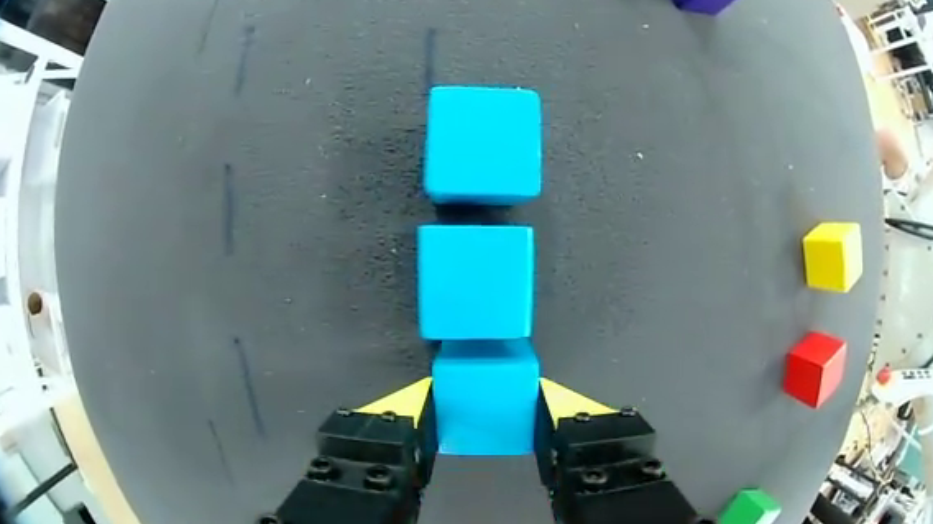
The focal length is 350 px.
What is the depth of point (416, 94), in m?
0.114
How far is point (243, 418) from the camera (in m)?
0.114
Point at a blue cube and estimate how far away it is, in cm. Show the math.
Position in the image: (485, 130)
Opposite edges: (426, 146), (541, 146)
Size in the image = 541 - 426 = 115 px
Physical size ≈ 3.0 cm
Distance from the camera = focal length × physical size / size in the image = 350 × 3.0 / 115 = 9.1 cm
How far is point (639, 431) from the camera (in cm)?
7.1
